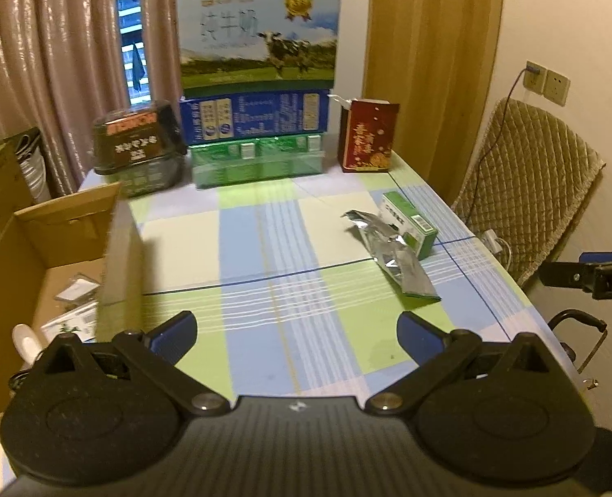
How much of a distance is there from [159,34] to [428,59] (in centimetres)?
118.8

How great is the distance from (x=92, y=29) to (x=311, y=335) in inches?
62.10

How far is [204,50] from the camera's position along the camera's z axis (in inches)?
16.00

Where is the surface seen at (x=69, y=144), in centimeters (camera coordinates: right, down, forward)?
(-123.9, -53.8, 118.0)

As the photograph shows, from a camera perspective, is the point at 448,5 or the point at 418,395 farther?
the point at 448,5

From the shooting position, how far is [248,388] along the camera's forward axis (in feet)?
1.01

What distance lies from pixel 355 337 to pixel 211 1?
21.28 inches

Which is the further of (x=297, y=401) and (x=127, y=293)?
(x=127, y=293)

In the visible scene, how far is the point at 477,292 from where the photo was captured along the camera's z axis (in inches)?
16.36

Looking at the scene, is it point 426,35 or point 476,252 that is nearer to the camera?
point 476,252

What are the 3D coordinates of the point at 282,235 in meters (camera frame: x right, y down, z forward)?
(-0.038, -0.021, 0.495)

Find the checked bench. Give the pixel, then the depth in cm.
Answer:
[263, 241], 48.3 cm

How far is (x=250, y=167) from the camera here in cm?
57.7

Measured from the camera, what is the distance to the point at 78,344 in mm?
72

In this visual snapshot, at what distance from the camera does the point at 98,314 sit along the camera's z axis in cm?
21.3

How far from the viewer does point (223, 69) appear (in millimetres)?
439

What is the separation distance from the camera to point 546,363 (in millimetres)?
64

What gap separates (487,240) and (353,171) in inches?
18.87
